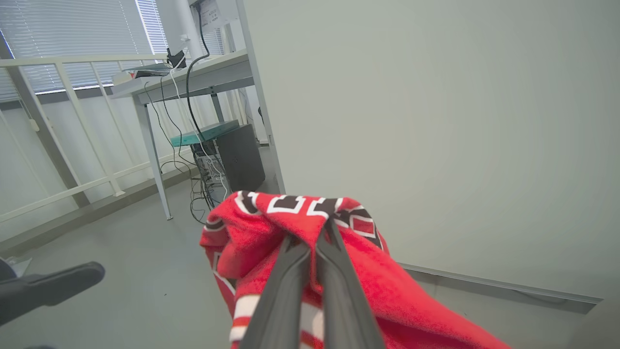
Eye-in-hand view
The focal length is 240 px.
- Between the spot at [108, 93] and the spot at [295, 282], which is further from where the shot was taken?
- The spot at [108, 93] is the farther one.
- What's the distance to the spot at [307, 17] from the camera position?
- 0.567 m from the camera.
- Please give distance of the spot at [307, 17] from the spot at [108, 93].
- Around 1.990 m.
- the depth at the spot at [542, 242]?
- Roughly 0.543 m from the viewpoint.
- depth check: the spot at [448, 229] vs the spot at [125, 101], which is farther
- The spot at [125, 101] is further away.
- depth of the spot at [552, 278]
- Estimated at 0.565 m.
